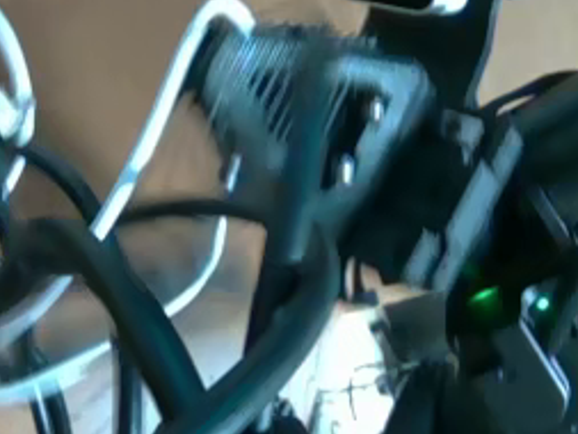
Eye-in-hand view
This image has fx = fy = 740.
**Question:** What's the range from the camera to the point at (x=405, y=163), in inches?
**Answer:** 9.9

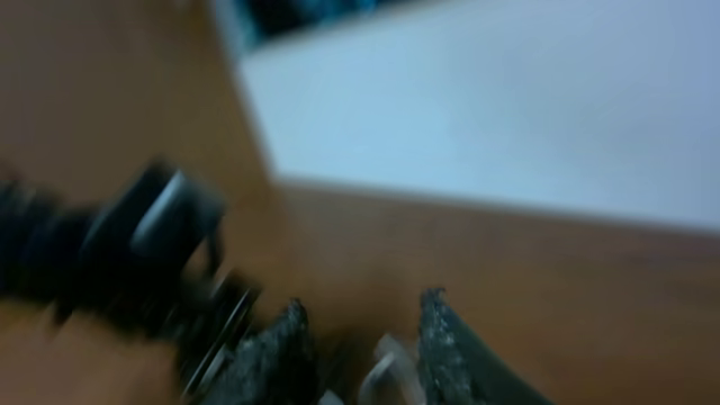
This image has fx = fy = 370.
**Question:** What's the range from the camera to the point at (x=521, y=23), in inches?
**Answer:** 20.9

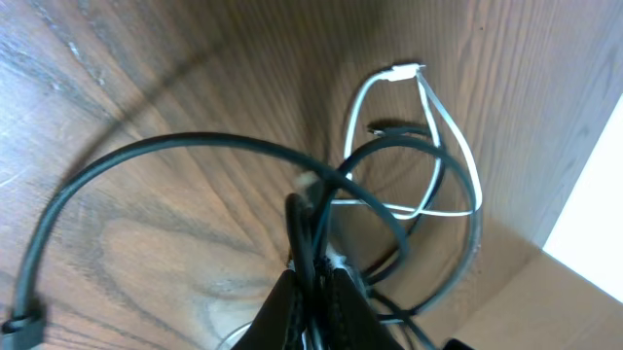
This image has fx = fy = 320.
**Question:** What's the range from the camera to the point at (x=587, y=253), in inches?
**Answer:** 29.8

